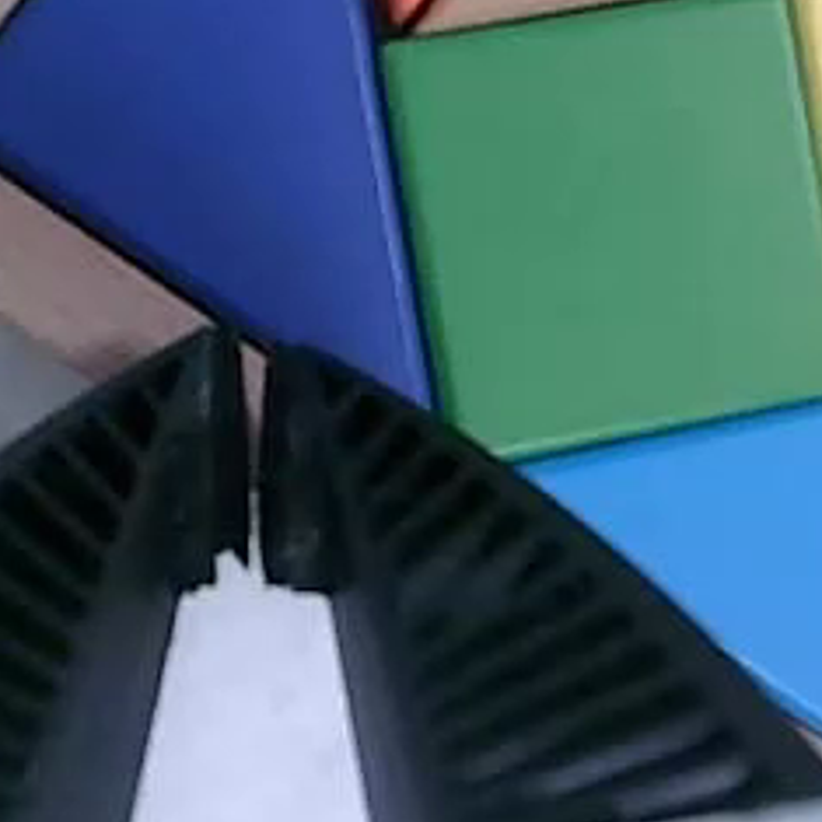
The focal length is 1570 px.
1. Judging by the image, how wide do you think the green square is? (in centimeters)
3.4
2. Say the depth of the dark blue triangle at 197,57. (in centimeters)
12.7
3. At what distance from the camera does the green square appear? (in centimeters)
12.9
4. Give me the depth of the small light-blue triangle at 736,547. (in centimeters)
12.9
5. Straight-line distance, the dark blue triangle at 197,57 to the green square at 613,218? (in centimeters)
3.6
